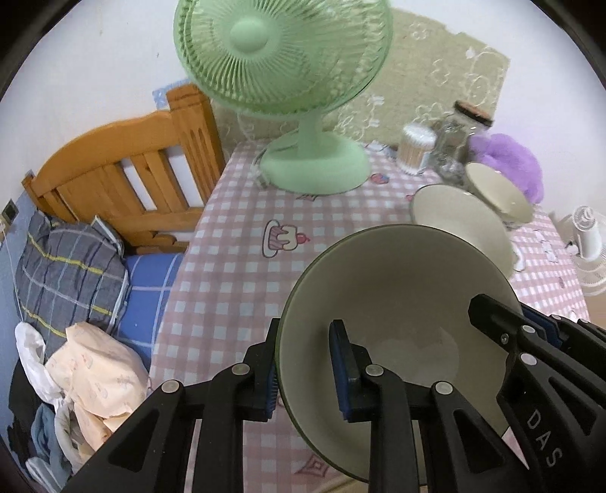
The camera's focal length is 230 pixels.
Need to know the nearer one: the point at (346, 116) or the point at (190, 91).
point at (190, 91)
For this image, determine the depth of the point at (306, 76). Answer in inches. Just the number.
5.8
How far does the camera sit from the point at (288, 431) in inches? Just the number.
6.0
